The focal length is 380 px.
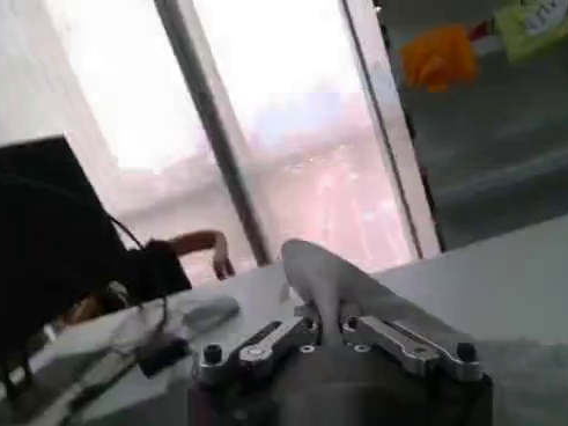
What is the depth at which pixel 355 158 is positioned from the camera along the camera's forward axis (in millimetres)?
1634

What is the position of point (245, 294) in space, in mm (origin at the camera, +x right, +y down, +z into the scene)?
(-66, 143, 672)

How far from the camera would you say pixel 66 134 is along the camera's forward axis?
5.966 ft

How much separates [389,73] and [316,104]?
701mm

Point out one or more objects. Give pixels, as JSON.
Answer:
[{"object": "grey shirt", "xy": [332, 284]}]

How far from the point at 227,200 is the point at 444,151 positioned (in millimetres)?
974

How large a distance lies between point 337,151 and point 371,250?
486 mm

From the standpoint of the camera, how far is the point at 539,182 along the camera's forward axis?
136.4 cm

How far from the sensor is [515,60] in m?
0.958

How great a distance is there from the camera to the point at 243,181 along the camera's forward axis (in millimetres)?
1767

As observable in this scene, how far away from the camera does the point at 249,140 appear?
1.707 m

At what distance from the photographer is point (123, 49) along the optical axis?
1.676 meters

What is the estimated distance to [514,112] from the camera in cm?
133.9

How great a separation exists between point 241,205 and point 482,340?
4.836ft

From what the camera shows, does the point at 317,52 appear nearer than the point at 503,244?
No

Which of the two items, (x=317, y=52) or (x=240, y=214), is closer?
(x=317, y=52)

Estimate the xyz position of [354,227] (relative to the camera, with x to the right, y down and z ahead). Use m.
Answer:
(0.325, 0.066, 1.734)

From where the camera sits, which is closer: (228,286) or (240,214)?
(228,286)
